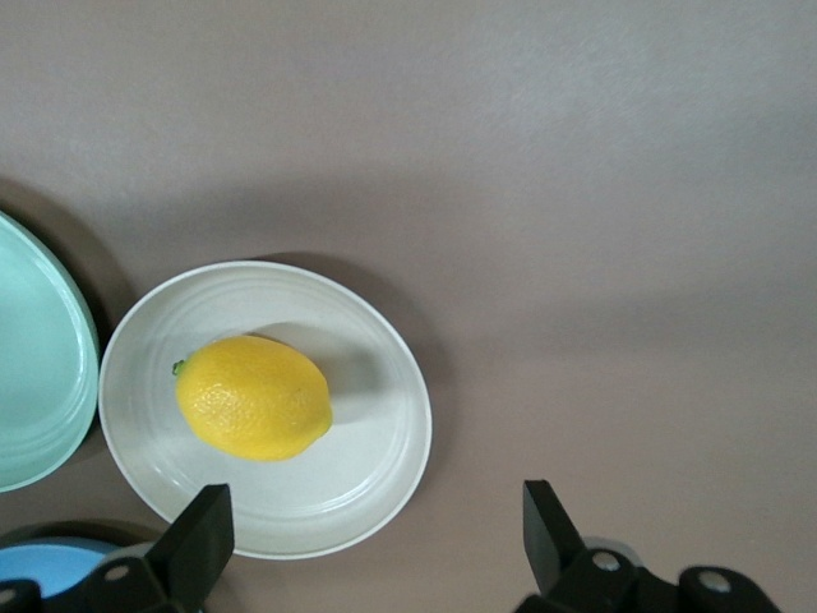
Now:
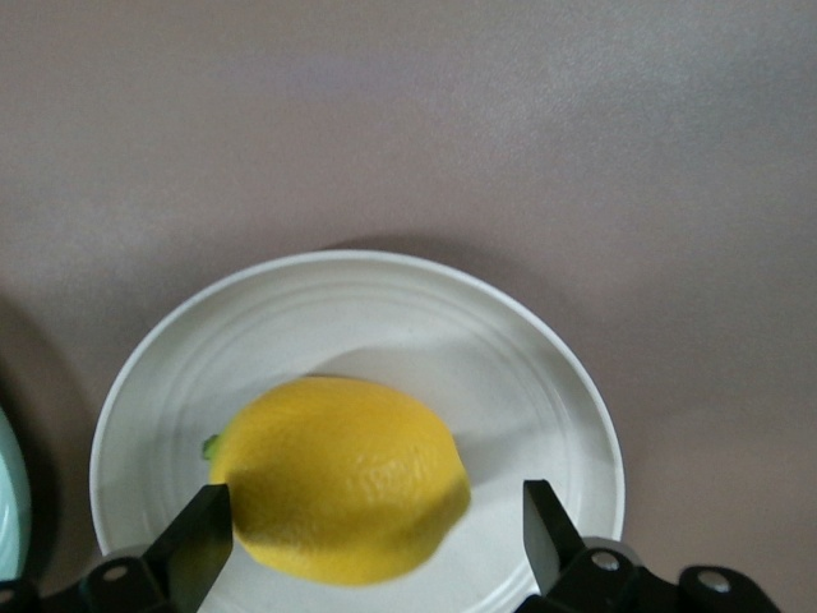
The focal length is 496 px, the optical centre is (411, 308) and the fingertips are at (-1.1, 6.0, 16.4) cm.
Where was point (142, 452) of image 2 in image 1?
[134, 361]
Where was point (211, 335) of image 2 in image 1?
[191, 296]
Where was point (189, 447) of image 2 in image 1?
[166, 362]
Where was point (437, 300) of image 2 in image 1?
[340, 303]
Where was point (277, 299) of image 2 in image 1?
[237, 281]
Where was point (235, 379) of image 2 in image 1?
[203, 325]
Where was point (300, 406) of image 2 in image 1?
[236, 354]
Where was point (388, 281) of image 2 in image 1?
[310, 285]
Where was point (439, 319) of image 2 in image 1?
[340, 314]
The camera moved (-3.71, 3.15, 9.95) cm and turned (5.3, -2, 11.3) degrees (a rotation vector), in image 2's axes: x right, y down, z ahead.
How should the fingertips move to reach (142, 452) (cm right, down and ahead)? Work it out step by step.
In image 1: (134, 361)
Lens distortion: small
Corrected for the turn = (134, 361) rotated by (-5.3, 2, -11.3) degrees = (171, 458)
Parallax in x = 171 - 142 = 29 px
Pixels from centre = 171 - 411 = -240 px
Depth = (focal length * move right - pixels from centre * move ahead) / parallax = (496 * (-3.71) - (-240) * 9.95) / 29 = (-1840.16 - (-2388)) / 29 = 547.84 / 29 = 18.9 cm
Right of the camera = (x - centre x) * depth / focal length = (142 - 411) * 18.9 / 496 = -10.3 cm
Down from the camera = (y - centre y) * depth / focal length = (452 - 308) * 18.9 / 496 = 5.5 cm
From the fingertips = (right, down, depth) - fingertips = (-10.3, 5.5, 18.9) - (-1.1, 6.0, 16.4) = (-9.2, -0.5, 2.5) cm
Is that point where the fingertips would close? no
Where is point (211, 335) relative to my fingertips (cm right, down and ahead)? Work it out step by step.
In image 1: (191, 296)
Lens distortion: small
Corrected for the turn = (191, 296) rotated by (-5.3, 2, -11.3) degrees = (216, 383)
Parallax in y = 383 - 335 = 48 px
Pixels from centre = 383 - 308 = 75 px
Depth = (focal length * move down - pixels from centre * move ahead) / parallax = (496 * 3.15 - 75 * 9.95) / 48 = (1562.4 - 746.25) / 48 = 816.15 / 48 = 17.0 cm
Right of the camera = (x - centre x) * depth / focal length = (211 - 411) * 17.0 / 496 = -6.9 cm
Down from the camera = (y - centre y) * depth / focal length = (335 - 308) * 17.0 / 496 = 0.9 cm
From the fingertips = (right, down, depth) - fingertips = (-6.9, 0.9, 17.0) - (-1.1, 6.0, 16.4) = (-5.8, -5.1, 0.6) cm
Is that point where the fingertips would close? no
